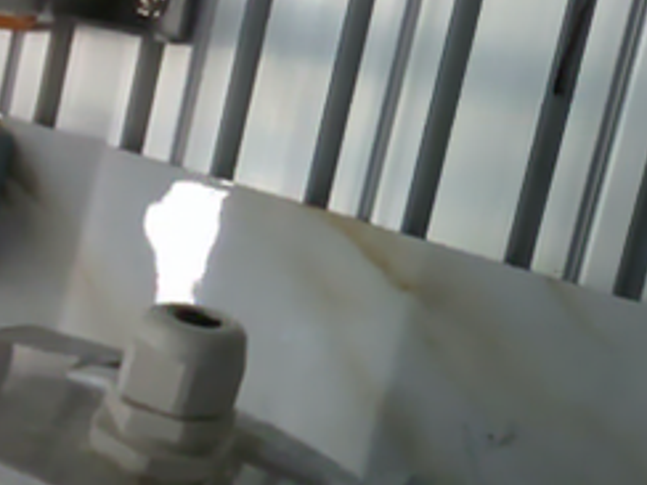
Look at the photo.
Q1. How much further from the camera does the spot at x=269, y=343 appear to be than the spot at x=64, y=406? A rough figure will do.
A1. approx. 15 centimetres

Q2. Let me know the depth of the spot at x=269, y=478. A rough figure will do.
A2. approx. 29 centimetres

Q3. Find the distance between the spot at x=491, y=86 and the camera. A rough figure will do.
A3. approx. 41 centimetres

Q4. At what distance from the camera does the spot at x=441, y=369 appear? A rough figure will do.
A4. approx. 42 centimetres

Q5. How far into the scene is the spot at x=438, y=165, counting from the camera? A rough figure will do.
A5. approx. 42 centimetres

Q6. What's the range from the camera to the spot at x=70, y=319? A rough figure will do.
A6. approx. 49 centimetres

